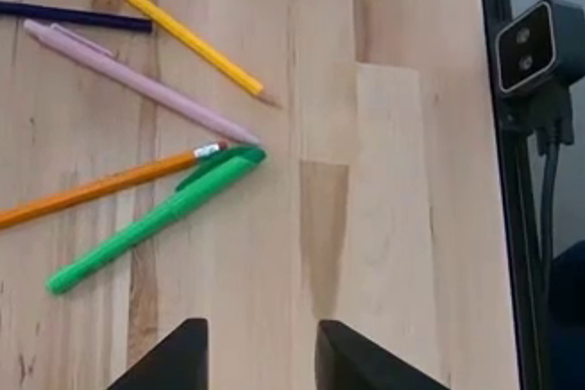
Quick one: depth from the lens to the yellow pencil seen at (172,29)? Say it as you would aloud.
Thirty-four centimetres.
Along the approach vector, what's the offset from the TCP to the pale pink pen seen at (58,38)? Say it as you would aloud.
Twenty-five centimetres.
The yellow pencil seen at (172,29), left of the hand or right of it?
Left.
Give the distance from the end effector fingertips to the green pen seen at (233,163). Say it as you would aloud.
Twenty-three centimetres.
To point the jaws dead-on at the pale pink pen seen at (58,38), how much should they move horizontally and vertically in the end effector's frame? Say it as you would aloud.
Left ten centimetres / up six centimetres.
